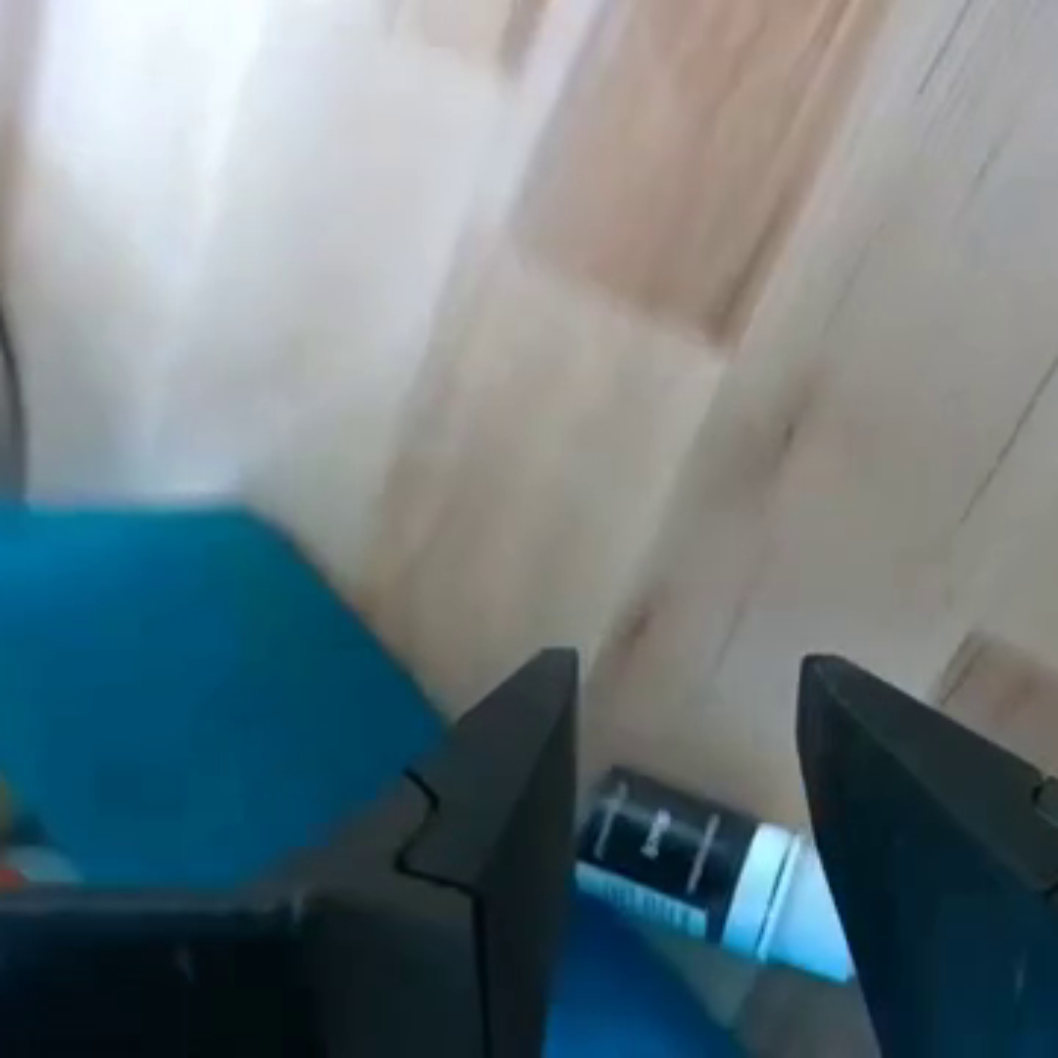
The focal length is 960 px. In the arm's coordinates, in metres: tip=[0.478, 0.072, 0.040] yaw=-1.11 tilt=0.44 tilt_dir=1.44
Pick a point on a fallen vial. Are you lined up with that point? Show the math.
Fallen vial: pixel (686, 862)
Spot straight below the gripper: (758, 652)
Offset right in the picture: about -0.007 m
Offset up in the picture: about -0.028 m
Picture right, in the arm's axes = (cos(yaw), sin(yaw)) = (cos(-1.11), sin(-1.11)) = (0.445, -0.896)
Picture up, in the arm's axes = (-sin(yaw), cos(yaw)) = (0.896, 0.445)
Move = offset right * picture right + offset up * picture up = -0.007 * (0.445, -0.896) + (-0.028) * (0.896, 0.445) = (-0.028, -0.006) m
Target = tip + move = (0.478, 0.072) + (-0.028, -0.006) = (0.450, 0.066) m
Distance to move = sqrt((-0.028)^2 + (-0.006)^2) = 0.029 m
Lined up (within 0.02 m)? 0.029 >= 0.02, so no
